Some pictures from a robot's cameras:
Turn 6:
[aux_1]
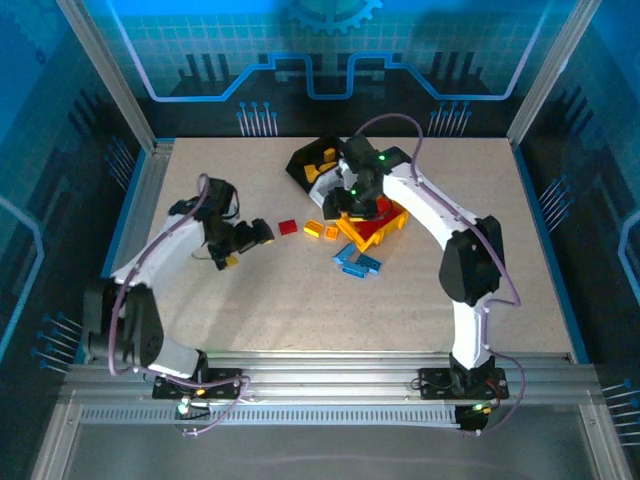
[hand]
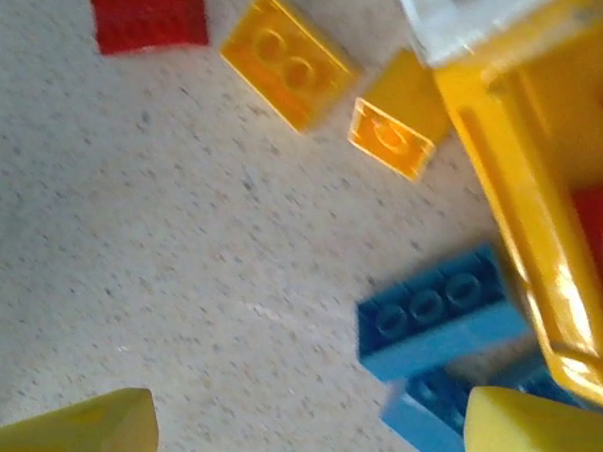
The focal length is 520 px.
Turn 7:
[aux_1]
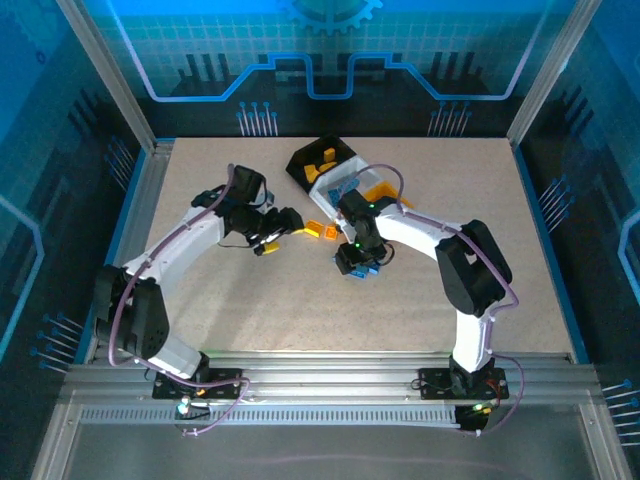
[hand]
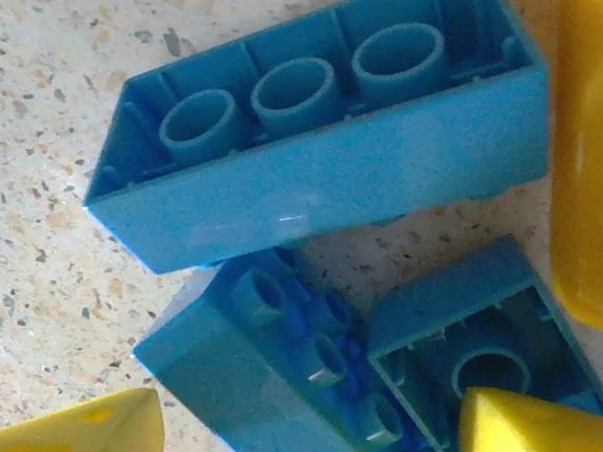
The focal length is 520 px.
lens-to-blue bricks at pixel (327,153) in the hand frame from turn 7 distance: 7 centimetres
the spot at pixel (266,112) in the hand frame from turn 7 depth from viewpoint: 7 centimetres
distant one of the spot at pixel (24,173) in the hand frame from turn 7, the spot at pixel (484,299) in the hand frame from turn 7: the spot at pixel (24,173) in the hand frame from turn 7
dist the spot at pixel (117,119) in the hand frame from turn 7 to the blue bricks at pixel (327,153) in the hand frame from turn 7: 4 centimetres
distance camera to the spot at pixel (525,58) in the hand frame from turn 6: 13 centimetres
